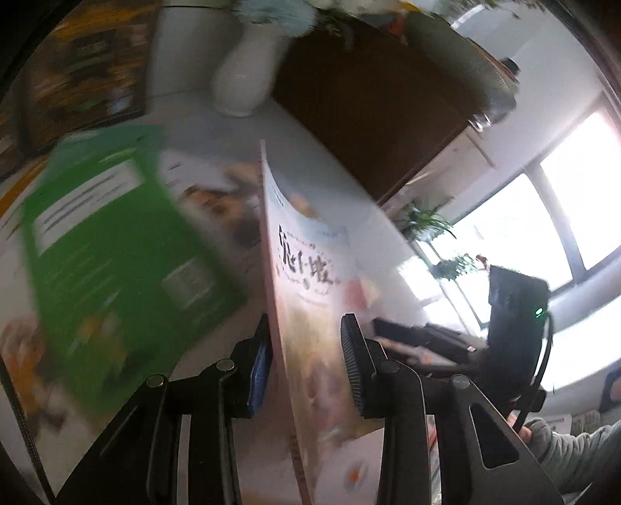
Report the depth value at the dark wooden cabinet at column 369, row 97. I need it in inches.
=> 11.9 inches
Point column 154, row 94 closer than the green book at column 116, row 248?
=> no
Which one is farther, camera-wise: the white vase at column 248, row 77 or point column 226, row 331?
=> the white vase at column 248, row 77
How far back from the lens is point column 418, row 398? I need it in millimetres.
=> 64 millimetres
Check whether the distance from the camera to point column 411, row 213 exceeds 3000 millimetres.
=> no
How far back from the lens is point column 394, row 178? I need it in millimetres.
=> 347 millimetres
